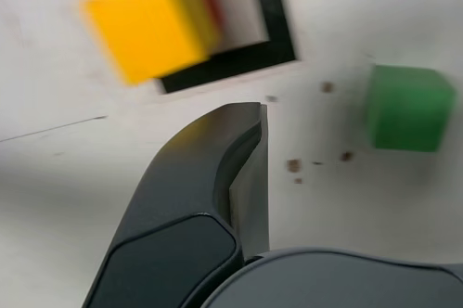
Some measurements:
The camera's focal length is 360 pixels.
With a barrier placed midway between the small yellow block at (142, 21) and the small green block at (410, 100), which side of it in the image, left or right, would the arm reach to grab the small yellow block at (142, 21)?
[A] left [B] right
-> [A] left
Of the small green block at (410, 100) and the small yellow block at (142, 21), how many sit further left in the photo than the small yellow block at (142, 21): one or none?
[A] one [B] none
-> [B] none
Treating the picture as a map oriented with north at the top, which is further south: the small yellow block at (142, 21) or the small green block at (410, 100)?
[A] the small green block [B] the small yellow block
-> [A] the small green block
